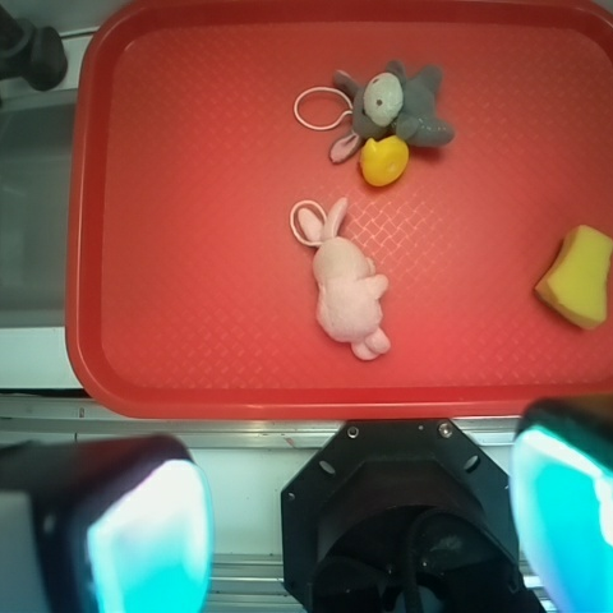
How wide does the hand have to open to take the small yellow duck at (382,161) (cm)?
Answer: I'd put it at 3.3 cm.
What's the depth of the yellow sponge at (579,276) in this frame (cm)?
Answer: 26.7 cm from the camera.
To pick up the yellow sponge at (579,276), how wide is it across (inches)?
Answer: It measures about 1.6 in.
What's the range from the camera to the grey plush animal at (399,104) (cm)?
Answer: The grey plush animal at (399,104) sits about 25.4 cm away.
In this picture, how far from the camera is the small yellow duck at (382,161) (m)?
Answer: 0.264 m or so.
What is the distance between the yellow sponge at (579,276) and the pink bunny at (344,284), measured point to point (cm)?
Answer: I get 15.1 cm.
